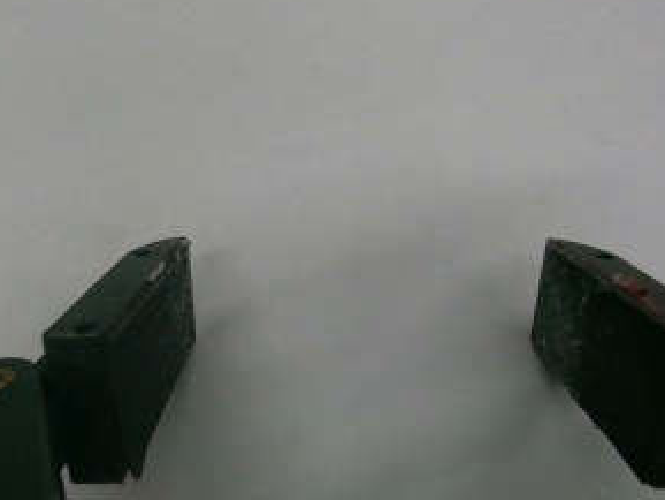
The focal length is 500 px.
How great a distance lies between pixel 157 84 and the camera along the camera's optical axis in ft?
0.480

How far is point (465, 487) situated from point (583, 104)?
0.348 ft

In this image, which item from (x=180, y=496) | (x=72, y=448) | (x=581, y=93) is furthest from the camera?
(x=581, y=93)

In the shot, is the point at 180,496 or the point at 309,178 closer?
the point at 180,496

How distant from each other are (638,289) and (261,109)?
10.4 cm

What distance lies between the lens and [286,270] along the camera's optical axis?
0.117 metres

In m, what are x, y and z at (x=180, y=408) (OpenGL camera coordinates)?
(-0.031, -0.033, -0.102)

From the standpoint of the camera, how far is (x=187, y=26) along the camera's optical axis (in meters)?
0.158

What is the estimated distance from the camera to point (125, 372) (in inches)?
2.58

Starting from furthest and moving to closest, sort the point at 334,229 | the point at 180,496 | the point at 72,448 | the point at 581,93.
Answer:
1. the point at 581,93
2. the point at 334,229
3. the point at 180,496
4. the point at 72,448

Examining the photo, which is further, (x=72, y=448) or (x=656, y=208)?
(x=656, y=208)

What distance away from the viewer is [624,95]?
0.466ft

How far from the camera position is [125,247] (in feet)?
0.395

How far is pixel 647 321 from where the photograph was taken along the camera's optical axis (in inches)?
2.66

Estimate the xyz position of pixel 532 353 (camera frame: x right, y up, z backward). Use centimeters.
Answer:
(4.2, -2.2, -10.8)

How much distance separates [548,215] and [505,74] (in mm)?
48

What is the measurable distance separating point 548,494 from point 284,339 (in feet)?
0.193

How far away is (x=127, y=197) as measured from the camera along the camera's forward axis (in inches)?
5.01

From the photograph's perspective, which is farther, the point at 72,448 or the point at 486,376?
the point at 486,376

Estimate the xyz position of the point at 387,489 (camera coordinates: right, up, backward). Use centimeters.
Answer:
(1.0, -4.5, -9.5)

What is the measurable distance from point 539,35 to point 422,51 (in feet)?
0.121

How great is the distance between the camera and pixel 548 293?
90mm

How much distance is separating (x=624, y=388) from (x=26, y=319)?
0.119m
